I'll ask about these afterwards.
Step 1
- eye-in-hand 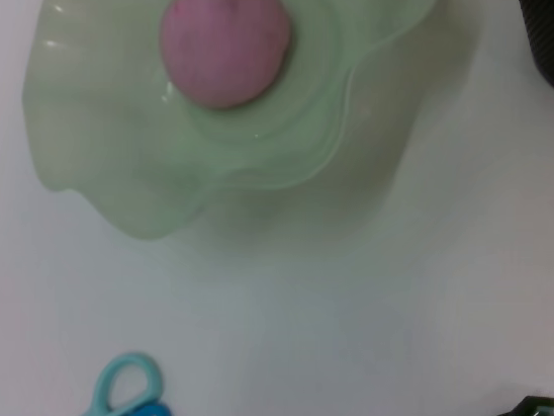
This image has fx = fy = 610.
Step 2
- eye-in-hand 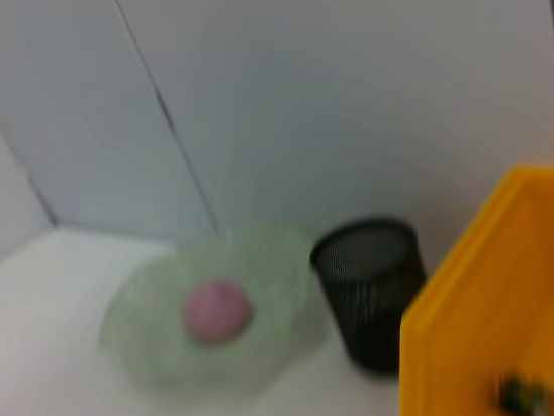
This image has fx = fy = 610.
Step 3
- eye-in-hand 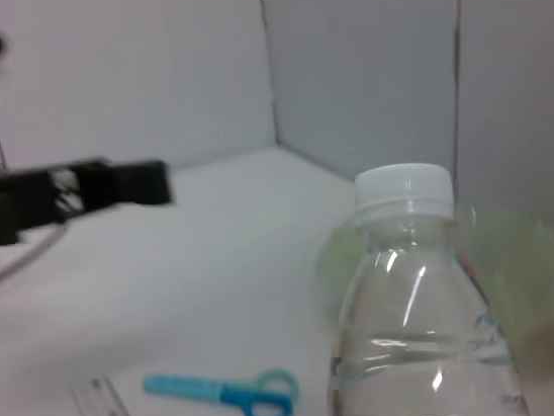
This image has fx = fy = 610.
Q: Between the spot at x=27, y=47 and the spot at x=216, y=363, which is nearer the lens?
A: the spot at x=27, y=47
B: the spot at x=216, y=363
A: B
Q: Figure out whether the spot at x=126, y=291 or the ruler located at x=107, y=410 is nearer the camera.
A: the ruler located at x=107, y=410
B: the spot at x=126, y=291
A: A
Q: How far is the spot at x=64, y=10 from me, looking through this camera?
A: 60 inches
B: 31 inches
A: B
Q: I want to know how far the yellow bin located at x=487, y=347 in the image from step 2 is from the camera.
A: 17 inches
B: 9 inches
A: A
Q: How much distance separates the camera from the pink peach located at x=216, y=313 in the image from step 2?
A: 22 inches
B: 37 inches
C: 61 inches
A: A
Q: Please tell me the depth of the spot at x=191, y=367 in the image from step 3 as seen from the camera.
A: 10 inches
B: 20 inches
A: B
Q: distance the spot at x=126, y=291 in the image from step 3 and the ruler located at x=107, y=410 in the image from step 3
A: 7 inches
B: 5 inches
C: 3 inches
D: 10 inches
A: A
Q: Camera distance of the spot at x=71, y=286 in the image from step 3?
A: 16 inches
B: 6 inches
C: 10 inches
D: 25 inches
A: D
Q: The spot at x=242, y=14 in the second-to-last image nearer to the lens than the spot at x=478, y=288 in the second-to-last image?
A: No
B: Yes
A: A
